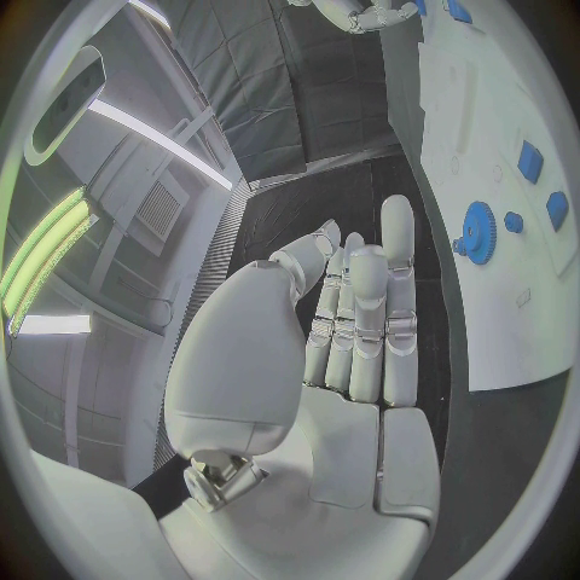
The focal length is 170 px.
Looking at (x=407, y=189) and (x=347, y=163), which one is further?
(x=347, y=163)

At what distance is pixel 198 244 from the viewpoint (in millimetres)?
1433

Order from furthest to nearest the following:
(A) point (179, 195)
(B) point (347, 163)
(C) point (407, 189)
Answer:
1. (A) point (179, 195)
2. (B) point (347, 163)
3. (C) point (407, 189)

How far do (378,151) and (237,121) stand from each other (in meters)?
0.994

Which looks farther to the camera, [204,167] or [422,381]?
[204,167]

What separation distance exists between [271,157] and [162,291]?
4.615ft

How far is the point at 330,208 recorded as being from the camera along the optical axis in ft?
2.961

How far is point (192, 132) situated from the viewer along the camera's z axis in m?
1.344

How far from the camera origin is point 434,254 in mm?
597

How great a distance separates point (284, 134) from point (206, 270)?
101.5 cm

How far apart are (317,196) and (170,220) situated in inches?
58.89

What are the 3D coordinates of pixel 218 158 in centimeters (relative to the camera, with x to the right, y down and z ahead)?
(-113.0, -158.5, 202.2)

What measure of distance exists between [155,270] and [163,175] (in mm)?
796

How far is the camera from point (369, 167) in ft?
2.924

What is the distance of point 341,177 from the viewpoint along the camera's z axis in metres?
0.961

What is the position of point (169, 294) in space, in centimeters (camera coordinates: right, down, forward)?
(-115.5, 2.5, 128.5)

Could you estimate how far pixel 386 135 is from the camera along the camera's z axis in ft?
2.628

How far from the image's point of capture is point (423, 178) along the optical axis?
0.264m

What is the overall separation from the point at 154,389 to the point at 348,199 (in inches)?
73.48

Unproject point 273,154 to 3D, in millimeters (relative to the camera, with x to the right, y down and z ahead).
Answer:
(-146, -805, 1050)

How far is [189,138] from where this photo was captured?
1.309 meters

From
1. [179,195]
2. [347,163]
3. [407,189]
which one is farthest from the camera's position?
[179,195]

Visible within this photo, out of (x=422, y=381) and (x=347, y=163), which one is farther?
(x=347, y=163)
